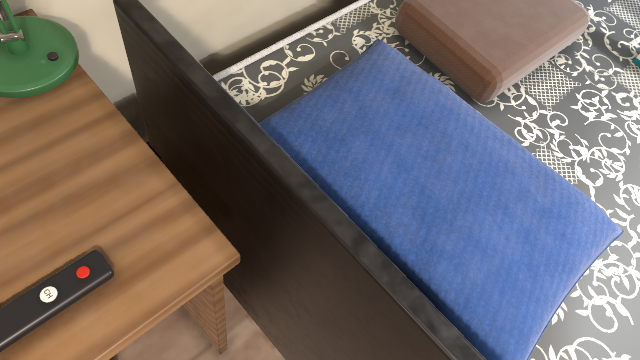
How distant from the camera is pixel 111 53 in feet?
3.482

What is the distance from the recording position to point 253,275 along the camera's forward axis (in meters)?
1.033

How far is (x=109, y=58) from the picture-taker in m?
1.067

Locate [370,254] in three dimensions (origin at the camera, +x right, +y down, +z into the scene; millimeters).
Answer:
(63, 93, 606)

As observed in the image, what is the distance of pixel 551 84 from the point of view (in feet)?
3.865

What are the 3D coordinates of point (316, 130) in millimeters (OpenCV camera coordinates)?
(-6, -86, 843)

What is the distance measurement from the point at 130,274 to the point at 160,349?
0.755 meters

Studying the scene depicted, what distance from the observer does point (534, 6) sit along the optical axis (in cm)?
116.2

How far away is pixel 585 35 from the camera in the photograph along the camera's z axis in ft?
4.250

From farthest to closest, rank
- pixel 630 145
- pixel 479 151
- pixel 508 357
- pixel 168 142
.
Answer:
1. pixel 630 145
2. pixel 168 142
3. pixel 479 151
4. pixel 508 357

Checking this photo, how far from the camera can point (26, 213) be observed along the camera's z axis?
2.198 feet

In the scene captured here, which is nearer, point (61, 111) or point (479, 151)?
point (61, 111)

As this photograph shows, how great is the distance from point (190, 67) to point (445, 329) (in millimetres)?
501

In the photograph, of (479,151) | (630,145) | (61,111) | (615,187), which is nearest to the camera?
(61,111)

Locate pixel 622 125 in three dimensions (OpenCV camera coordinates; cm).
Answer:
(70.9, -12.8, 114.2)

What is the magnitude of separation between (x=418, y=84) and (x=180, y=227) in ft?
1.668

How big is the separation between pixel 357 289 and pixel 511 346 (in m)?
0.264

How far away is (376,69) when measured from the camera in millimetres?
933

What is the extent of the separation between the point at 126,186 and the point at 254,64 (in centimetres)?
46.4

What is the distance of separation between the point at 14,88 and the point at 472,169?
74.3cm

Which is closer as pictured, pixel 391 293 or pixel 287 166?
pixel 391 293

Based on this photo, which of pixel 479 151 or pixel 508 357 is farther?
pixel 479 151

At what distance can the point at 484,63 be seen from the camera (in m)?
1.041
